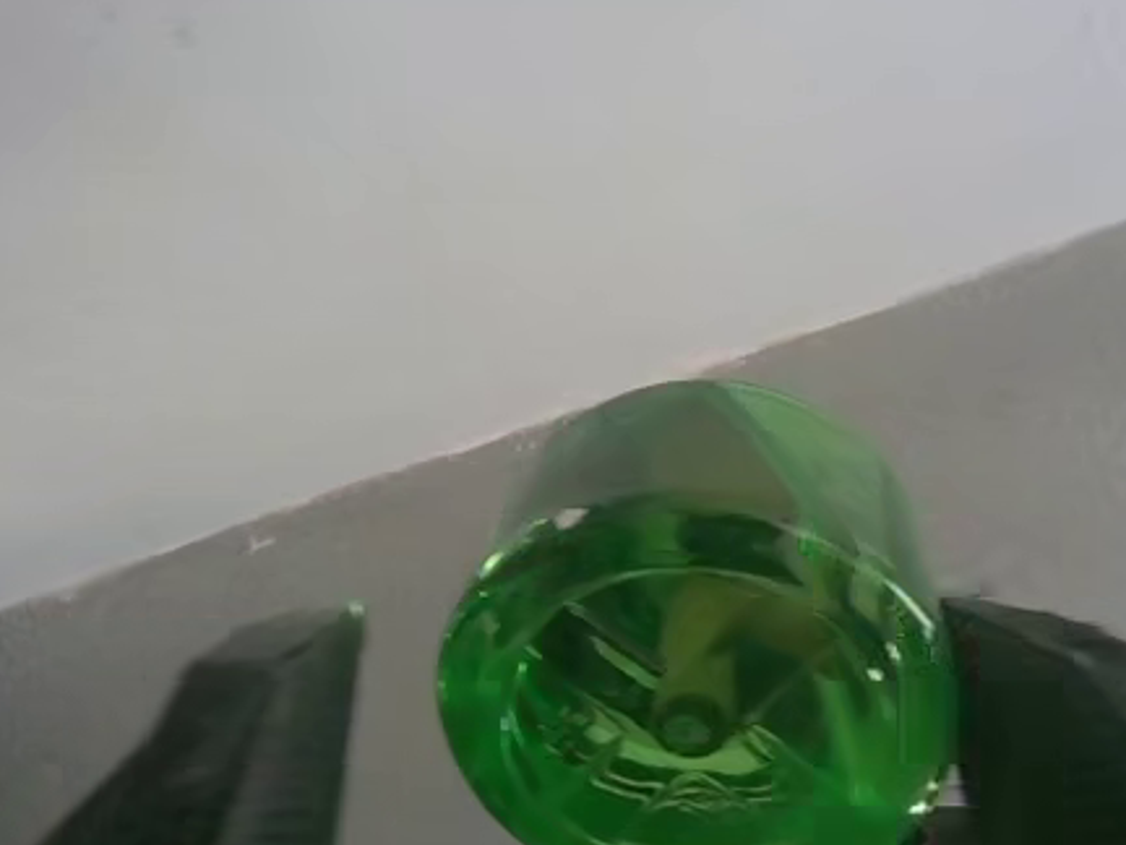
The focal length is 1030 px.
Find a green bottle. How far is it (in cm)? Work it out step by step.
Location: (699, 692)
Edge pixels: (499, 543), (942, 770)
Apparent size = √((942 − 499)² + (770 − 543)²) = 498 px
Physical size ≈ 4.5 cm
Distance = focal length × physical size / apparent size = 1030 × 4.5 / 498 = 9.3 cm
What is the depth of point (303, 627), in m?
0.086
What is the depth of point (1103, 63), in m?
0.455
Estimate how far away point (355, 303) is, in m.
0.438
